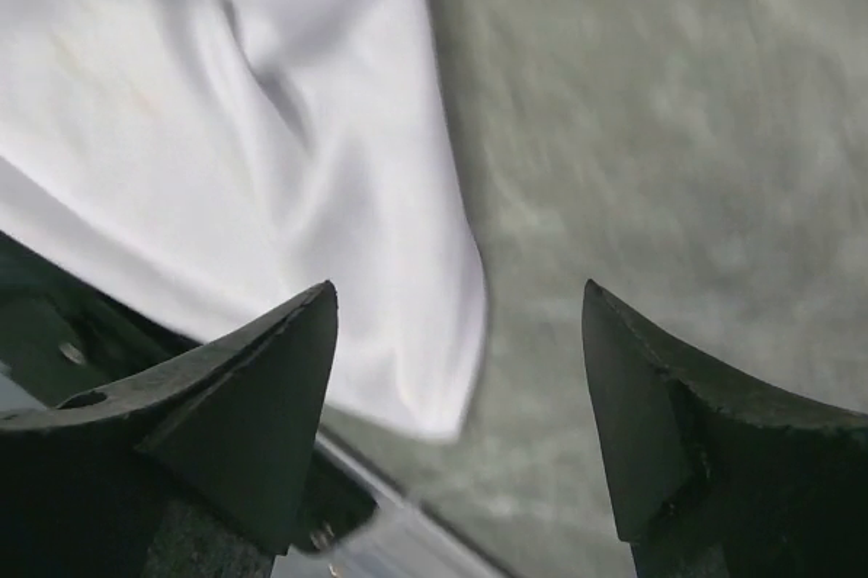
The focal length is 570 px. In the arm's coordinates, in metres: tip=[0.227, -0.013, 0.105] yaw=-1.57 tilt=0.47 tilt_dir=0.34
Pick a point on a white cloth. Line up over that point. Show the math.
White cloth: pixel (224, 138)
Going straight down, the gripper lands at: (505, 173)
Offset right in the picture: about -0.125 m
Offset up in the picture: about 0.008 m
Picture right, in the arm's axes = (cos(yaw), sin(yaw)) = (cos(-1.57), sin(-1.57)) = (0.001, -1.000)
Picture up, in the arm's axes = (-sin(yaw), cos(yaw)) = (1.000, 0.001)
Move = offset right * picture right + offset up * picture up = -0.125 * (0.001, -1.000) + 0.008 * (1.000, 0.001) = (0.008, 0.125) m
Target = tip + move = (0.227, -0.013) + (0.008, 0.125) = (0.235, 0.112) m
Distance to move = sqrt(0.008^2 + 0.125^2) = 0.125 m
Already lined up (within 0.02 m)? 0.125 >= 0.02, so no
